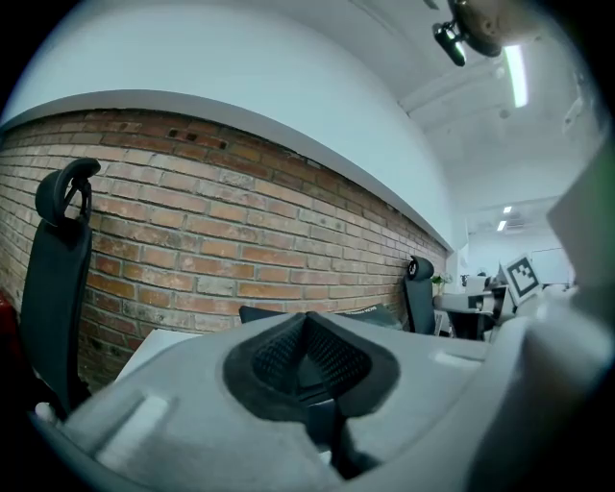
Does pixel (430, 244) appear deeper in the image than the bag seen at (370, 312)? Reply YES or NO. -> YES
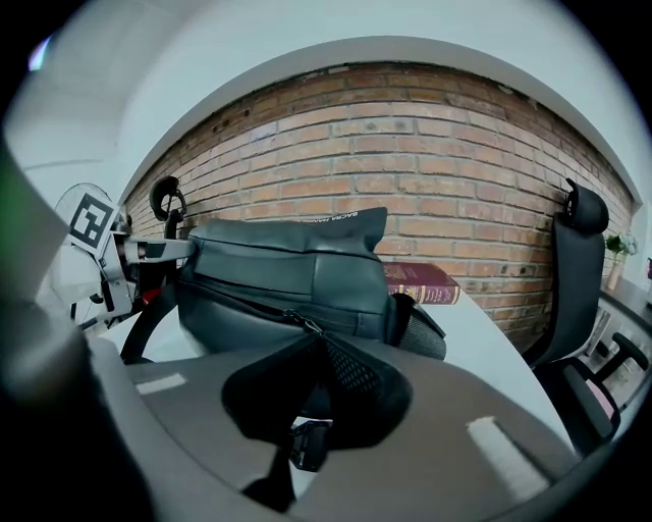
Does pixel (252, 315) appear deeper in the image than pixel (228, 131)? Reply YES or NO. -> NO
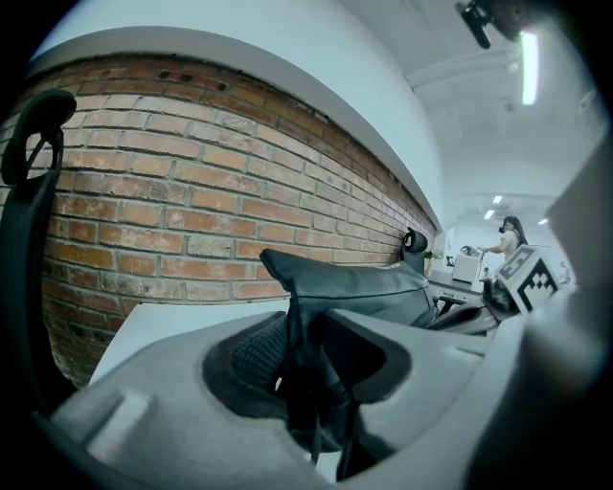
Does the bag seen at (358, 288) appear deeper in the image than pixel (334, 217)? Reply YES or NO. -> NO
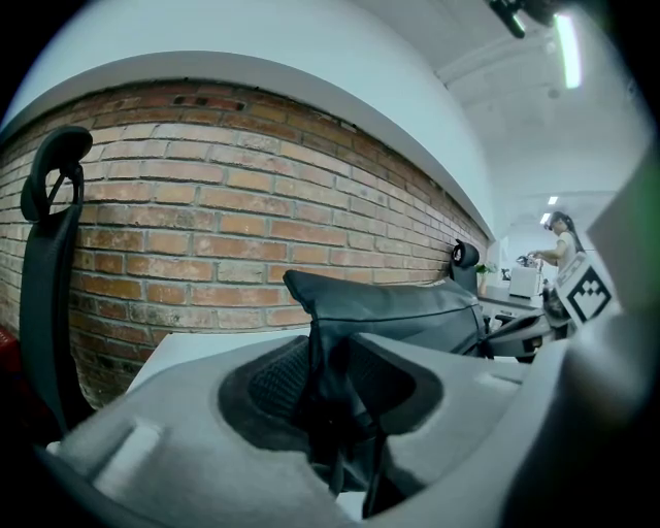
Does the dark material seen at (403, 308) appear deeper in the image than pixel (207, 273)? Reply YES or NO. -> NO
